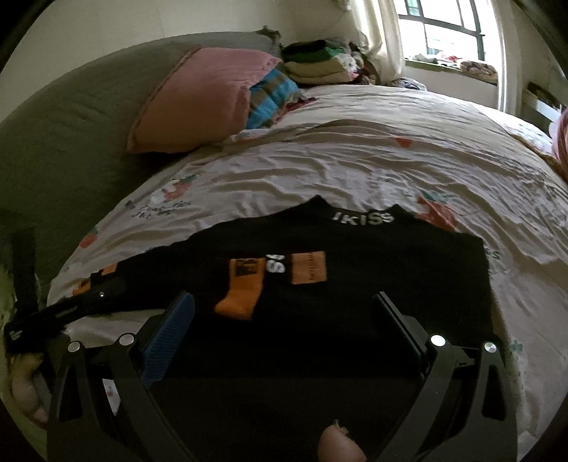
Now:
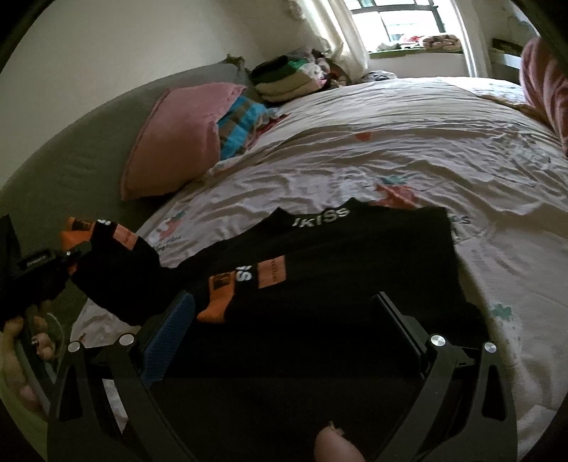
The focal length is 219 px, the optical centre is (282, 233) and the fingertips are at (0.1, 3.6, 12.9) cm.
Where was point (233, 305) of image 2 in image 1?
[263, 301]
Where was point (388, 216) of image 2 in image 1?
[431, 233]
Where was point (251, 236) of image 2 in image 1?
[280, 220]
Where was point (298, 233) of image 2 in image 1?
[337, 229]
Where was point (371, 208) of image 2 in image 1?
[416, 220]
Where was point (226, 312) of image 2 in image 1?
[255, 309]
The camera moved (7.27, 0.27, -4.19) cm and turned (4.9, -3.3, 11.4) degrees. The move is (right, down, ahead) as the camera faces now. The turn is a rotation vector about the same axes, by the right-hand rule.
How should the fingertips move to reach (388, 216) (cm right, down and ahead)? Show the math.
Match in image 1: (431, 233)
Lens distortion: too large to triangulate
Estimated depth ≈ 29.0 cm
Right of the camera ≈ 15.4 cm
Down from the camera ≈ -2.5 cm
From the fingertips = (right, down, depth) - fingertips = (15.4, -2.5, 29.0) - (0.1, 3.6, 12.9) = (15.3, -6.1, 16.1) cm
Between the fingers? no
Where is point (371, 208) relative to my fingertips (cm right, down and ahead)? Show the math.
Match in image 1: (416, 220)
Lens distortion: too large to triangulate
Estimated depth ≈ 31.7 cm
Right of the camera ≈ 13.9 cm
Down from the camera ≈ -3.9 cm
From the fingertips = (right, down, depth) - fingertips = (13.9, -3.9, 31.7) - (0.1, 3.6, 12.9) = (13.8, -7.5, 18.8) cm
Between the fingers? no
